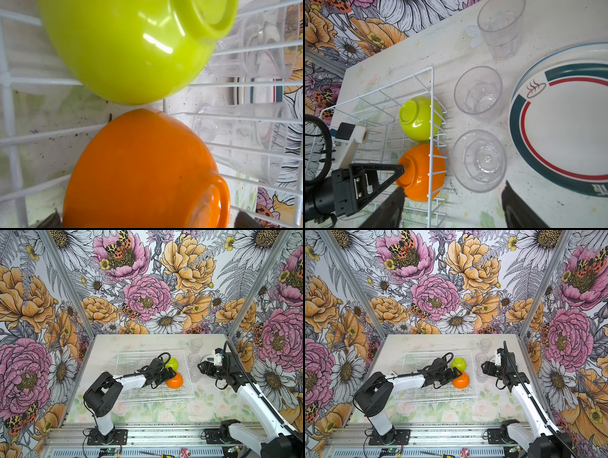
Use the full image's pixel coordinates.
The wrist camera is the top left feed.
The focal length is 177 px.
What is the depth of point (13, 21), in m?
0.096
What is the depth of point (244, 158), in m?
0.186
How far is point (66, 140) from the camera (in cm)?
12.2
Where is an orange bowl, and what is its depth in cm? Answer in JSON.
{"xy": [138, 190], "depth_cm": 8.5}
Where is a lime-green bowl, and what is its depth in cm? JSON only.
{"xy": [121, 38], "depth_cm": 7.2}
